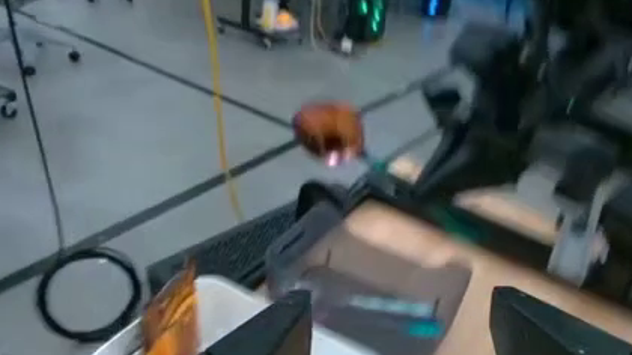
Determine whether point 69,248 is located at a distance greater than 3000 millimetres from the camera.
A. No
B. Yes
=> A.
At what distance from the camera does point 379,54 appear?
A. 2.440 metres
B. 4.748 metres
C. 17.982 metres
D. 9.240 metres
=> B.
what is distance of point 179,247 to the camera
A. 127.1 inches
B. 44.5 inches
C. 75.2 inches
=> C.
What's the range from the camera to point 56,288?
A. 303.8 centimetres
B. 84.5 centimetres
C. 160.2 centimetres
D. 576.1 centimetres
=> C.
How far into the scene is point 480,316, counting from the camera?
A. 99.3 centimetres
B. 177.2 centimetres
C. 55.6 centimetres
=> C.
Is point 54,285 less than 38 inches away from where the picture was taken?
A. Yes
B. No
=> B.
